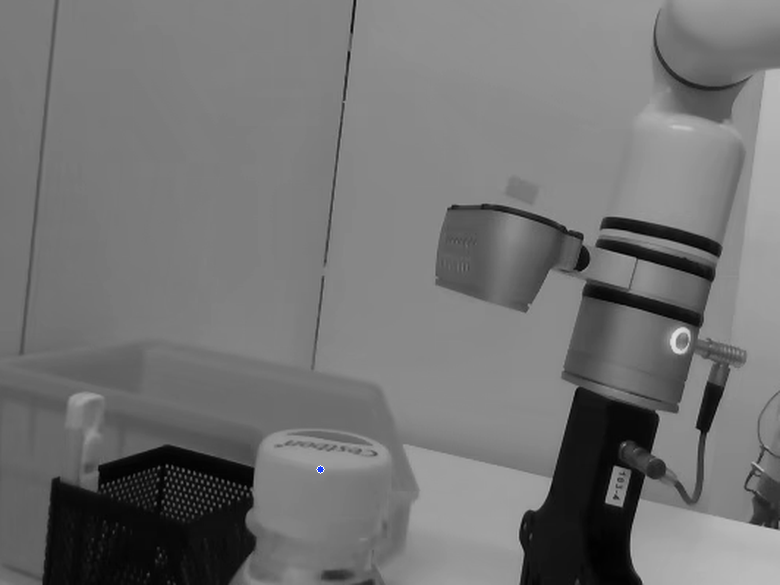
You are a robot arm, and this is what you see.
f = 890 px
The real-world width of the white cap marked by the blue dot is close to 31 mm.
